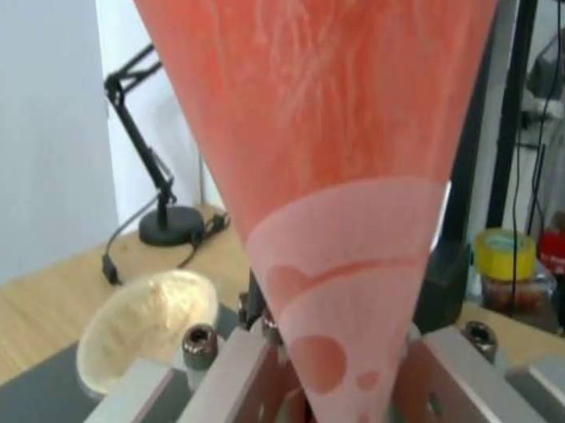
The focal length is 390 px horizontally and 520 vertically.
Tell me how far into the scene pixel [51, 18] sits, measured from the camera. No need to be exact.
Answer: 106cm
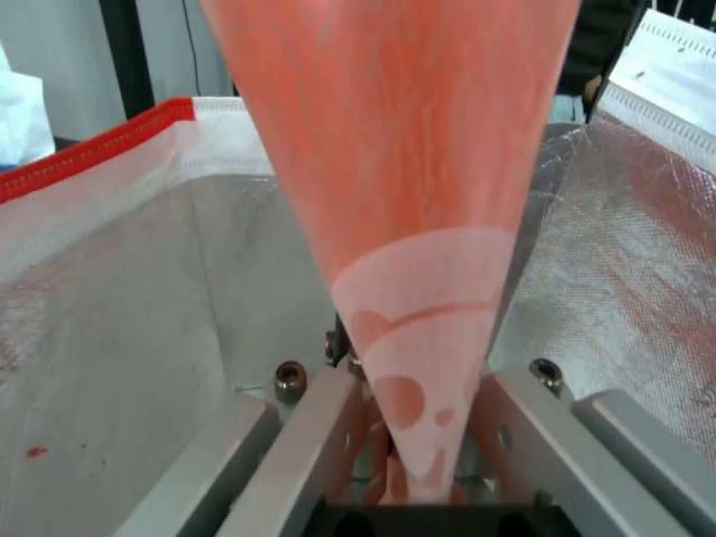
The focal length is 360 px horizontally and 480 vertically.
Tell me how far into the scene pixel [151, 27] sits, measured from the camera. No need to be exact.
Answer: 78cm
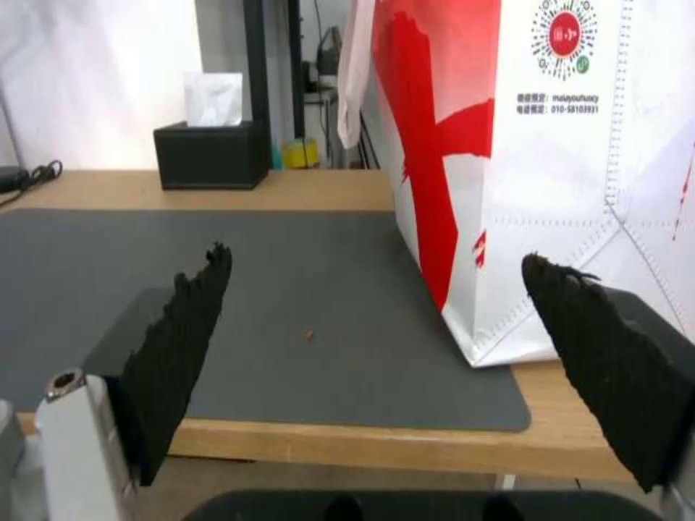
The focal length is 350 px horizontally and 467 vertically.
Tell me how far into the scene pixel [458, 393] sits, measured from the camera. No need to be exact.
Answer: 29cm
